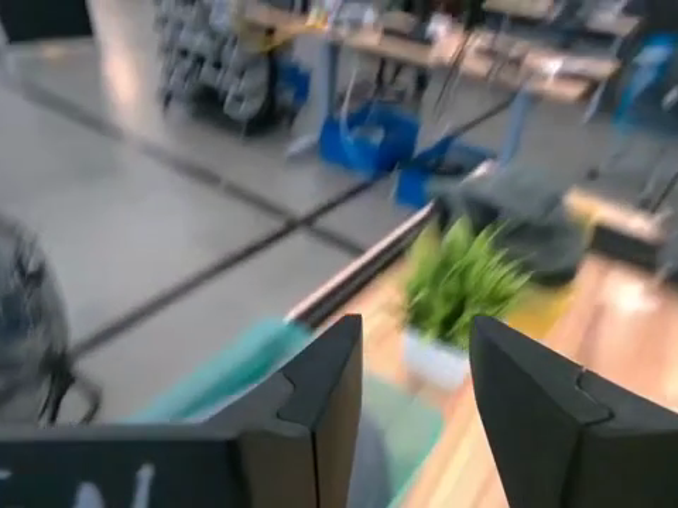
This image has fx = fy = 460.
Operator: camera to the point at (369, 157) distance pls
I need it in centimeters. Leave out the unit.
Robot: 275.0
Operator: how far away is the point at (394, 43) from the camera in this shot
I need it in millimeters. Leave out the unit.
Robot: 2176
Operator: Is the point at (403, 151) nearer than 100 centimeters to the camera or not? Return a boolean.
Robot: false
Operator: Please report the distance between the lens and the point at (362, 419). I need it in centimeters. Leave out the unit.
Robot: 35.3
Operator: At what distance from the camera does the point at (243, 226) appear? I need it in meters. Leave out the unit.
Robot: 2.253
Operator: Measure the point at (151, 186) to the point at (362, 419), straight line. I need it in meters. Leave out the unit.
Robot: 2.477
